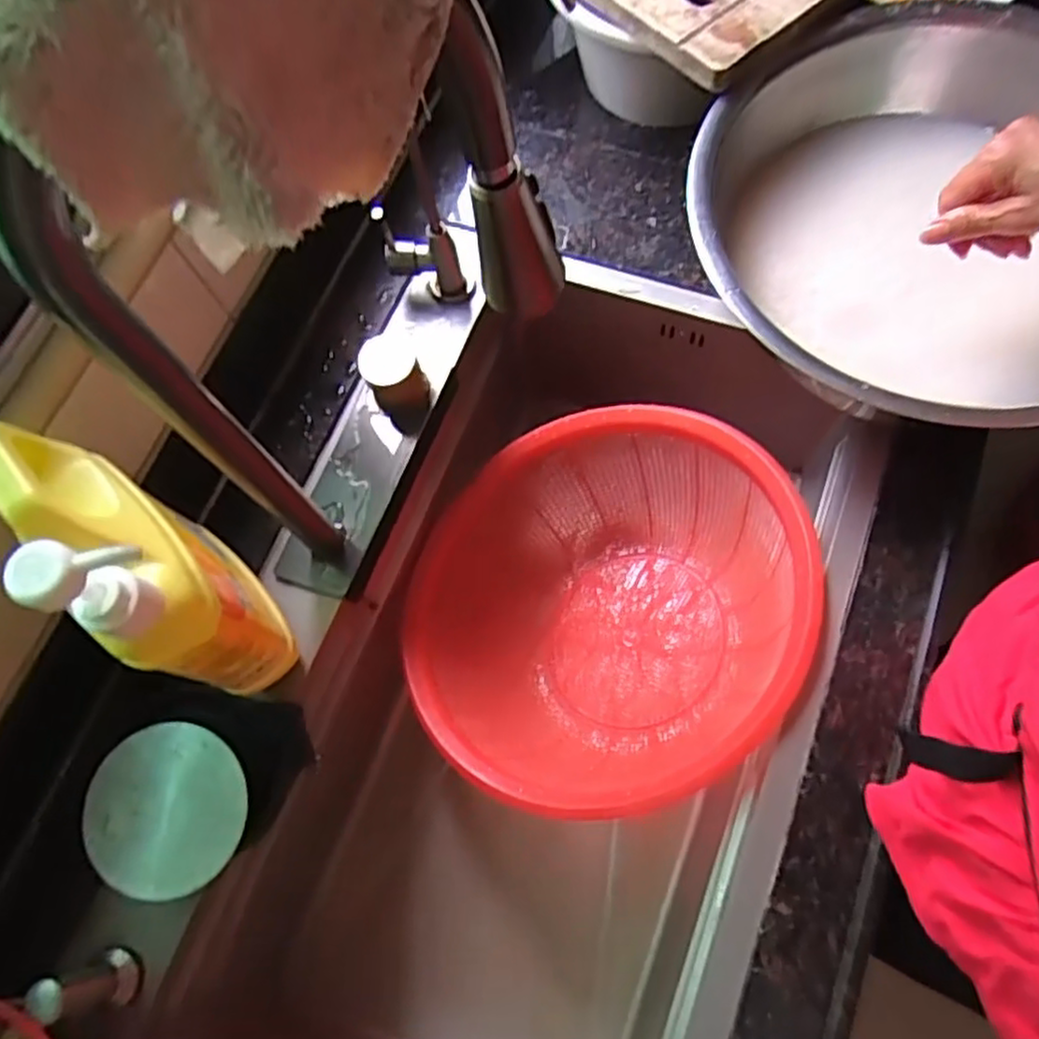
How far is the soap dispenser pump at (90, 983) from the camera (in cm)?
45.5
